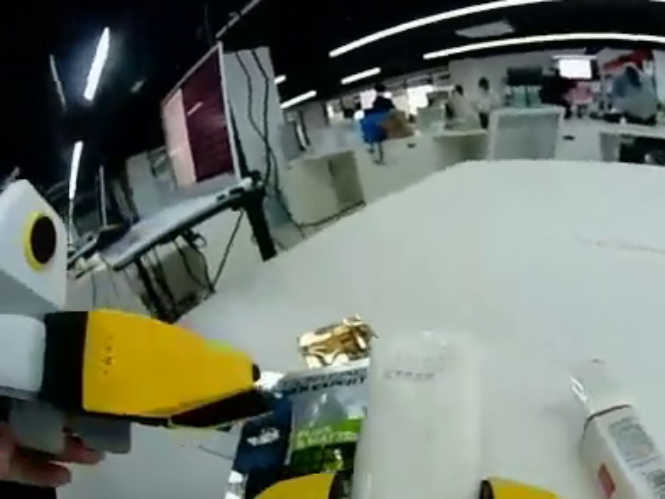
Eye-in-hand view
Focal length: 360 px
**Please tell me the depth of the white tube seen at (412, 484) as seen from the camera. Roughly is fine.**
Approximately 8 centimetres

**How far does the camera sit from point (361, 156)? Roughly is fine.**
Approximately 314 centimetres

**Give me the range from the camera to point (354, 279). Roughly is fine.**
Approximately 42 centimetres

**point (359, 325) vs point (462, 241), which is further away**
Point (462, 241)

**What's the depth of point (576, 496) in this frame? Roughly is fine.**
Approximately 11 centimetres

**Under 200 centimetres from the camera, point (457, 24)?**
No

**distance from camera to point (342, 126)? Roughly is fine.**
Approximately 335 centimetres

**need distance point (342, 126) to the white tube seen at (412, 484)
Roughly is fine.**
Approximately 350 centimetres

